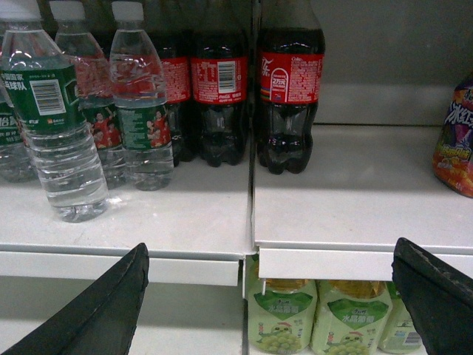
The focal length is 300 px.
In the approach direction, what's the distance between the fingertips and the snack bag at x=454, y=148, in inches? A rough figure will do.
Something like 11 inches.
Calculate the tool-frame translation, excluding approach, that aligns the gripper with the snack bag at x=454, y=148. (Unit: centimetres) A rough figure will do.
To center the snack bag at x=454, y=148 on the tool axis, the gripper moves 26 centimetres to the right and 8 centimetres down.
